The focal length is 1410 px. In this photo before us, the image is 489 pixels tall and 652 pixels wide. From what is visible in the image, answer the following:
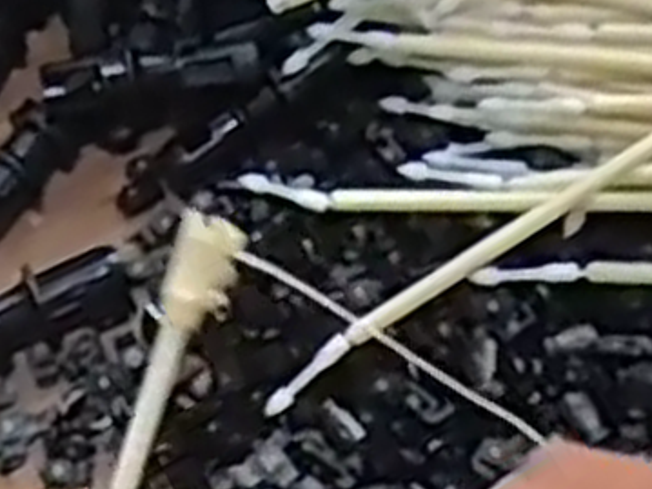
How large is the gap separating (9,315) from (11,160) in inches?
1.98

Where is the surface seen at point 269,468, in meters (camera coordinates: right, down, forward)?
(-0.016, 0.063, 0.407)

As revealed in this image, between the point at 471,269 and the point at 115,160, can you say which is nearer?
the point at 471,269

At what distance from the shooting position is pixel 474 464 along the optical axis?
0.41 m

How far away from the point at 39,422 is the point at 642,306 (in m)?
0.18

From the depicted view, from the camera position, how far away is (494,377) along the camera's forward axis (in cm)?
41.3

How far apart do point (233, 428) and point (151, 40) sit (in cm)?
13.0

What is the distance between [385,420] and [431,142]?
0.09 meters

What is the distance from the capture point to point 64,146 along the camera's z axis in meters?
0.44

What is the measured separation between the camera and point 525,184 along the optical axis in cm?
42.1

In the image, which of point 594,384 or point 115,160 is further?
point 115,160

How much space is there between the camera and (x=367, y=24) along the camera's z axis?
0.44m

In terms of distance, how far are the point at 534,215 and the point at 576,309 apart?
0.03m

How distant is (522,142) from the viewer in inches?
17.08

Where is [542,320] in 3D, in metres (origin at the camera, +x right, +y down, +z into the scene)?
(0.063, 0.022, 0.422)

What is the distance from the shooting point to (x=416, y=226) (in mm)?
421

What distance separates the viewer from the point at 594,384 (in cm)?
41.5

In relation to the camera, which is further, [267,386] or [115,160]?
[115,160]

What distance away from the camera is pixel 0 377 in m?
0.43

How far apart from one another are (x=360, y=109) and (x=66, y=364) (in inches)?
4.83

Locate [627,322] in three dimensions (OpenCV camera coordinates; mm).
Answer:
(87, 22, 418)
